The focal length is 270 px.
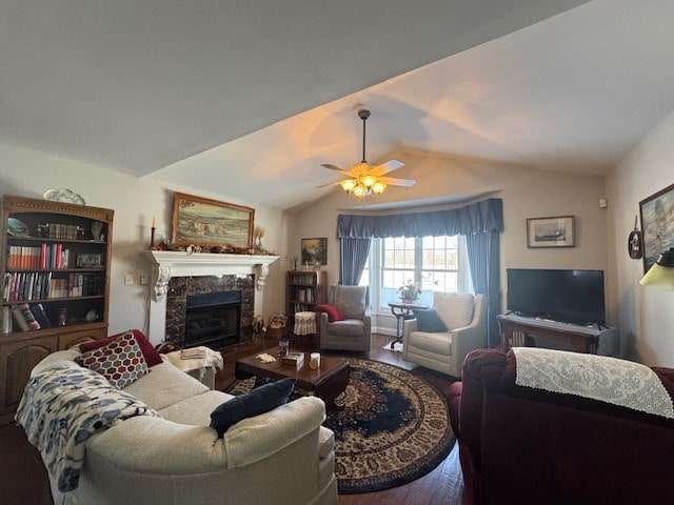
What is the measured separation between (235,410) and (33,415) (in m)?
1.04

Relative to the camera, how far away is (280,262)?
5.51 m

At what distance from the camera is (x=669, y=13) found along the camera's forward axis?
125 centimetres

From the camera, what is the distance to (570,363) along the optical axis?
1104 millimetres

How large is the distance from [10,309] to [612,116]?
16.7 ft

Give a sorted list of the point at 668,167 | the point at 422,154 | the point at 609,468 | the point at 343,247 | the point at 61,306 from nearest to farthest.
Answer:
the point at 609,468 → the point at 668,167 → the point at 61,306 → the point at 422,154 → the point at 343,247

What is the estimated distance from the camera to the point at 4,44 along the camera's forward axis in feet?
4.25

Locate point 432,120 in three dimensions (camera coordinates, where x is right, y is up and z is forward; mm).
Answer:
(1058, 1467, 3029)

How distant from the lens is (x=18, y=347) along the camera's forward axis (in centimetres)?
229

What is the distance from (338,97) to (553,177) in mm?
3203

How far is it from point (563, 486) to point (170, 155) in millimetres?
3404

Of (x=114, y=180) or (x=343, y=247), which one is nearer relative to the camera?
(x=114, y=180)

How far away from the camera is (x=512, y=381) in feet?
3.72

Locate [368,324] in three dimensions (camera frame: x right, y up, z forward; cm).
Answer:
(46, -106, 401)

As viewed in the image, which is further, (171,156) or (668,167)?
(171,156)

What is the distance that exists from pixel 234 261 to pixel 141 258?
1223 mm

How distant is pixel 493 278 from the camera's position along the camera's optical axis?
391cm

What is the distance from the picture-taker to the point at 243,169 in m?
3.77

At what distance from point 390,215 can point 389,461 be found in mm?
3863

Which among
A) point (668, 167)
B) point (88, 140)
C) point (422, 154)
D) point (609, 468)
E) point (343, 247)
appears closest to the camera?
point (609, 468)

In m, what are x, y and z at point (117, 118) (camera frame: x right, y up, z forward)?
(-1.54, 0.94, 1.92)

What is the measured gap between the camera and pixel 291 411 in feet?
3.97

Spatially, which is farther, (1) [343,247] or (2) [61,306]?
(1) [343,247]
